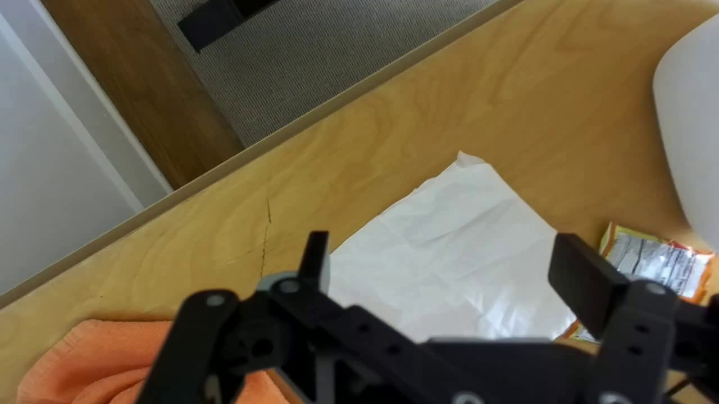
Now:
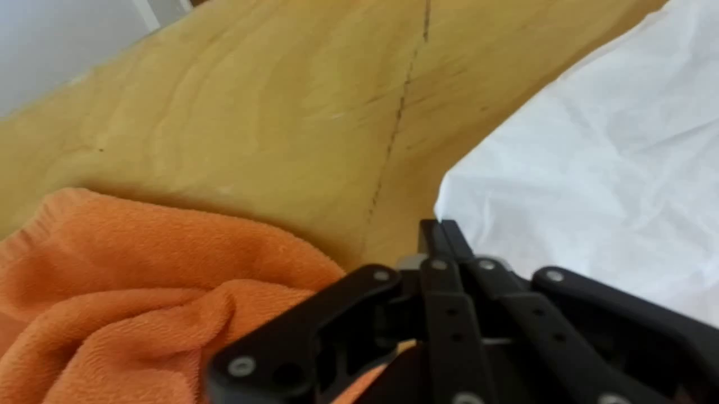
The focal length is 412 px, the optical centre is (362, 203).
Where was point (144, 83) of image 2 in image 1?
[125, 259]
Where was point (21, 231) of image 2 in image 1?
[54, 349]
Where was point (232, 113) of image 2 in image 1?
[175, 268]
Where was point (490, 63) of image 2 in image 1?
[303, 229]
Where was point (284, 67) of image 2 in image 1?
[201, 243]
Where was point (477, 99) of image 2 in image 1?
[300, 245]
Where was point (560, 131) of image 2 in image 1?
[340, 256]
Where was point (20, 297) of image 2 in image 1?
[58, 388]
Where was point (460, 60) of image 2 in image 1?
[288, 229]
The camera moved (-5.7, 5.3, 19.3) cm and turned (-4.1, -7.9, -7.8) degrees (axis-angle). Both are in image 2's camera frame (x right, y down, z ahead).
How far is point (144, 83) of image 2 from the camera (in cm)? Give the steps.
Match in image 1: (125, 259)
Lens distortion: small
Corrected for the turn = (125, 259) rotated by (4.1, 7.9, 7.8) degrees = (193, 200)
Parallax in y = 200 - 83 = 117 px
Pixels from centre = 200 - 203 = -3 px
Depth = (focal length × move down - pixels from centre × move ahead) / parallax = (412 × 5.3 - (-3) × 19.3) / 117 = (2183.6 - (-57.9)) / 117 = 2241.5 / 117 = 19.2 cm
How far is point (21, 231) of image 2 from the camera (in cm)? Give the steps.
Match in image 1: (54, 349)
Lens distortion: small
Corrected for the turn = (54, 349) rotated by (4.1, 7.9, 7.8) degrees = (126, 271)
Parallax in x = 126 - 21 = 105 px
Pixels from centre = 126 - 362 = -236 px
Depth = (focal length × move right - pixels from centre × move ahead) / parallax = (412 × (-5.7) - (-236) × 19.3) / 105 = (-2348.4 - (-4554.8)) / 105 = 2206.4 / 105 = 21.0 cm
